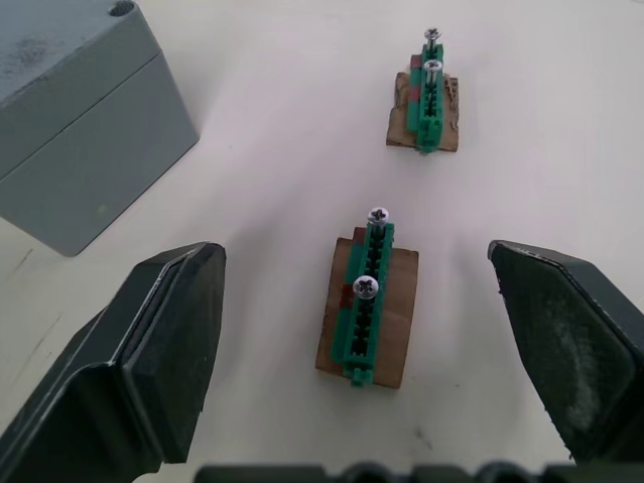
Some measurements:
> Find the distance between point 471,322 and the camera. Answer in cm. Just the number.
11
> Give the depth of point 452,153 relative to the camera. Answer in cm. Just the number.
15
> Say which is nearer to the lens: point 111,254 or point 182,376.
point 182,376
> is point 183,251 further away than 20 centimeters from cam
nope
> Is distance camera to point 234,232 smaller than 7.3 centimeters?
nope
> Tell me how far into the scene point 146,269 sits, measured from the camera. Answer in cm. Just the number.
7
